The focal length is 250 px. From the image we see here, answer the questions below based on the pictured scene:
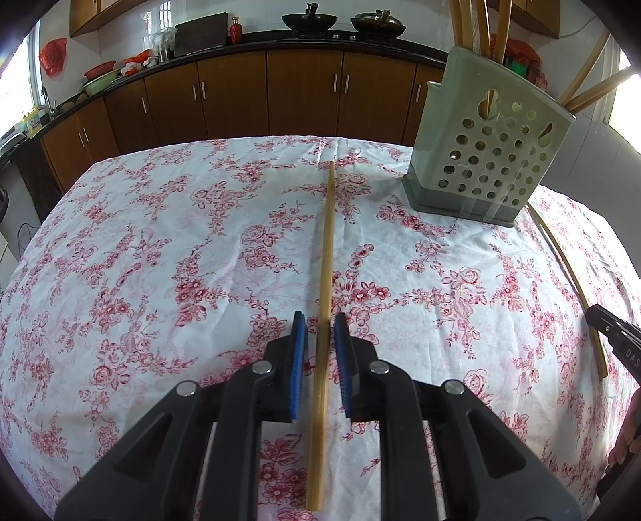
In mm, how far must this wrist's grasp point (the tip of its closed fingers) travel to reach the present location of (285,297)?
27

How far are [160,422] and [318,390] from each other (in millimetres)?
77

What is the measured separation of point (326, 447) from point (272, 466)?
2.8 cm

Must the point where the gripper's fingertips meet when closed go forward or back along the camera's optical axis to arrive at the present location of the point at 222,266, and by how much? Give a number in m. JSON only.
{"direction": "forward", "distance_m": 0.023}

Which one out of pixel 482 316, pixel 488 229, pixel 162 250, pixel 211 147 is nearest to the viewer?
pixel 482 316

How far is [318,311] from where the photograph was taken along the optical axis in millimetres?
137

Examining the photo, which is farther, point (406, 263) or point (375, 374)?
point (406, 263)

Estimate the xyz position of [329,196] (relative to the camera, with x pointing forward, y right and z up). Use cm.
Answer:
(20.3, 0.9, 5.4)

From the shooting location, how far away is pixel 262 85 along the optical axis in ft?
3.314

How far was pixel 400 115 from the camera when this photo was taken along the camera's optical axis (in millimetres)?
1125

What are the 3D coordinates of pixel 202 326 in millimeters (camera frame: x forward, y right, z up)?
(126, -67, -37)

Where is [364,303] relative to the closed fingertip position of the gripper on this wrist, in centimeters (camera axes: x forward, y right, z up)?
(1.2, 2.7, 1.0)

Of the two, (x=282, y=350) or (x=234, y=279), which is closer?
(x=282, y=350)

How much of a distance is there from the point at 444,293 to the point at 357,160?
0.563 feet

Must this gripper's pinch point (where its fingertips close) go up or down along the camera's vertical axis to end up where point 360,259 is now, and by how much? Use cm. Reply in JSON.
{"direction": "up", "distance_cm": 3.6}

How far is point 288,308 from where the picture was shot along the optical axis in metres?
0.138

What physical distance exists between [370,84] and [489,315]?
128.6 centimetres

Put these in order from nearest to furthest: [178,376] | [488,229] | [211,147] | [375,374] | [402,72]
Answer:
[375,374] → [178,376] → [488,229] → [211,147] → [402,72]

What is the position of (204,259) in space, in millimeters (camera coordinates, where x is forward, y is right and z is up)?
(156, -78, 1)

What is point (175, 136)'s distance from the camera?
118.5 centimetres

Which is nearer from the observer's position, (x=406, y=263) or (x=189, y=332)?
(x=189, y=332)

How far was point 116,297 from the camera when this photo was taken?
13.0 cm

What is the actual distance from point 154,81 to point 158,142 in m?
0.430

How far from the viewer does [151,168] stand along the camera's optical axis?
9.42 inches

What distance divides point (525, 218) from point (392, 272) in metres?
0.222

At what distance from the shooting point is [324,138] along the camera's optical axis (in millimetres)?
284

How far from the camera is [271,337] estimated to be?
0.413ft
